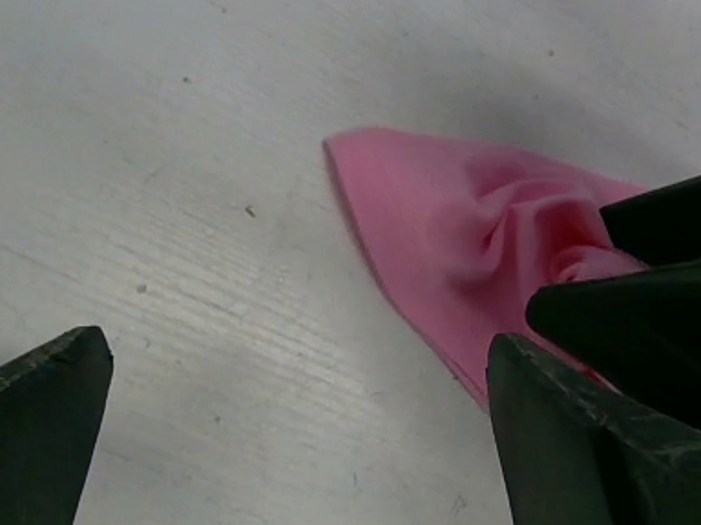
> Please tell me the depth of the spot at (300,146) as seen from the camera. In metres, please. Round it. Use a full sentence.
In this image, the depth of the spot at (300,146) is roughly 0.25 metres.
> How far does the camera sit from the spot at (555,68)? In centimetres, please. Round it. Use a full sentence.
The camera is separated from the spot at (555,68) by 30 centimetres.
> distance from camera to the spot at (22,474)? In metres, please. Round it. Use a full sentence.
The distance from the camera to the spot at (22,474) is 0.11 metres.
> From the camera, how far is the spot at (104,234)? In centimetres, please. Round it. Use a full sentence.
From the lens, the spot at (104,234) is about 22 centimetres away.
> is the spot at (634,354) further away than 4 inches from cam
yes
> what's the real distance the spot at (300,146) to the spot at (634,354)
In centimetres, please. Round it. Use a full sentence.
Measured point to point, the spot at (300,146) and the spot at (634,354) are 12 centimetres apart.
